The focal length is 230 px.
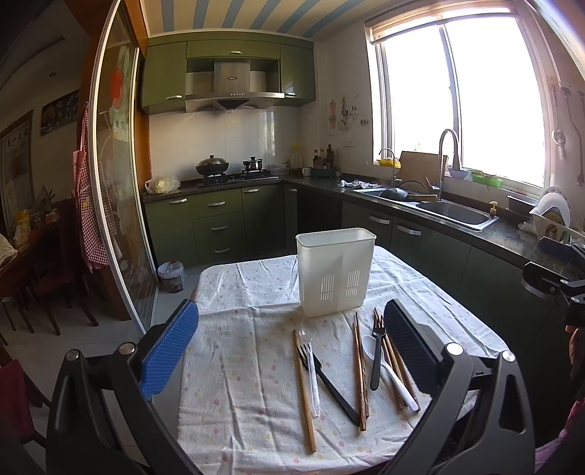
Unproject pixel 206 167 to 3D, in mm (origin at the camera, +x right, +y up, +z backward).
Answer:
(-774, 659, -1894)

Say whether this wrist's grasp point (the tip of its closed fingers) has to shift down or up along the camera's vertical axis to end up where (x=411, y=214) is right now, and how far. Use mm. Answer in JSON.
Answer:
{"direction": "up", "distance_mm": 139}

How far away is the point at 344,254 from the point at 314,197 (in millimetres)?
1240

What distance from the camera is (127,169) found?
126.0cm

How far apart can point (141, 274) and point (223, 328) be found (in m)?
1.329

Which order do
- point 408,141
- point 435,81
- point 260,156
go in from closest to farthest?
point 435,81 < point 408,141 < point 260,156

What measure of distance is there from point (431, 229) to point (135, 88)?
2.385 m

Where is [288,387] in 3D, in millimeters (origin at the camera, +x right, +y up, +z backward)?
(-3, -217, -279)

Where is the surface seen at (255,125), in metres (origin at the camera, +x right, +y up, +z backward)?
(-0.398, 1.285, -2.285)

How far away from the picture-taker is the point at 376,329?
1.225 ft

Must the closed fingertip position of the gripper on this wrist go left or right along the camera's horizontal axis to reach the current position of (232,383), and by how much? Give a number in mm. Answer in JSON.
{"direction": "left", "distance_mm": 88}

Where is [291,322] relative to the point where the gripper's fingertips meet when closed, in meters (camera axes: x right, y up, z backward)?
(0.003, -0.126, -0.289)

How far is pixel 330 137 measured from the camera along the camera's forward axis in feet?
6.910

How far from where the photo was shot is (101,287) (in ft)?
4.739

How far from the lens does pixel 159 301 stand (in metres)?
1.570

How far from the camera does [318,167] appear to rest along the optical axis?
6.956 feet

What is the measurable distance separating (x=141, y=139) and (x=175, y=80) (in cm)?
64.4

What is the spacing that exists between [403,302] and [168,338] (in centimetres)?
48.9

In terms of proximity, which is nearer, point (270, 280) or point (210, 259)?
point (270, 280)

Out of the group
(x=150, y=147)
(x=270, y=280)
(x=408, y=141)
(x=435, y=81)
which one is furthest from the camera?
(x=150, y=147)

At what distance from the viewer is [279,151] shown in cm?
250.9

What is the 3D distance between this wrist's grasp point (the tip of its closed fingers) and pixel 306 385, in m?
0.238

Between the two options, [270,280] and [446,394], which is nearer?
[446,394]

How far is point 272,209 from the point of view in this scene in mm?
2107

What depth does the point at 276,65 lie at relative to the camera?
1807mm

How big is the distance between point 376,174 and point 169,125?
6.856 feet

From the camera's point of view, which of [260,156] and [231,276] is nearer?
[231,276]
